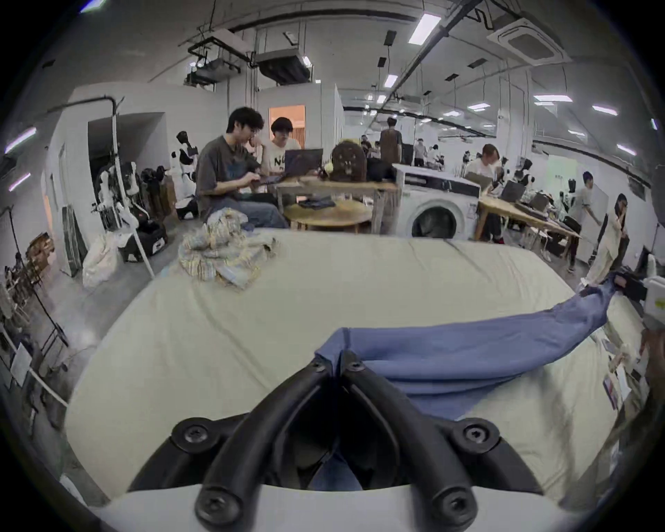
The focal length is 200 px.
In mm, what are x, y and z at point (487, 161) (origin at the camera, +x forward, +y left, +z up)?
(1539, -1712, 1170)

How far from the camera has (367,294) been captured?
527mm

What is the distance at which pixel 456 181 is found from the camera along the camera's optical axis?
1033 millimetres

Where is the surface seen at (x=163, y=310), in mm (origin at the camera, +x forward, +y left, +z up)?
(413, 477, -125)

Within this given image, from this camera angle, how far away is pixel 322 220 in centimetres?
142.0

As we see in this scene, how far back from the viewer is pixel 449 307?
48.1 centimetres

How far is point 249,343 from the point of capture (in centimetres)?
37.5

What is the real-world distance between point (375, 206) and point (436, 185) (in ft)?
1.734

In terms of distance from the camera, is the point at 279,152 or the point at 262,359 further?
the point at 279,152

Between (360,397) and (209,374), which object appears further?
(209,374)

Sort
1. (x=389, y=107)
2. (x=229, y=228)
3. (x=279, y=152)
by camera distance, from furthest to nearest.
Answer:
(x=389, y=107) > (x=279, y=152) > (x=229, y=228)

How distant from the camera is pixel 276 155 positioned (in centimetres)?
171.2

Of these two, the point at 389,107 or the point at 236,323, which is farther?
the point at 389,107

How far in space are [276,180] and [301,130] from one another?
4992mm

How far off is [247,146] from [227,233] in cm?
100.3

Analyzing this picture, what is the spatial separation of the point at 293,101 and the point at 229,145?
5021mm

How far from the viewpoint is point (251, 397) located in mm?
277

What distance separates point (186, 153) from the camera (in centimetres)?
222.0

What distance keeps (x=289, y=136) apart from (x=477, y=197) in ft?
5.584

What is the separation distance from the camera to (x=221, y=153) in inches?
40.19

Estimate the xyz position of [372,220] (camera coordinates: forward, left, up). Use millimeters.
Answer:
(1521, -313, 367)

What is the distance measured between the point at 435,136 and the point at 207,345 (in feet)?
28.381

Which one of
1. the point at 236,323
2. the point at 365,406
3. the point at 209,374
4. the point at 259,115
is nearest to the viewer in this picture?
the point at 365,406
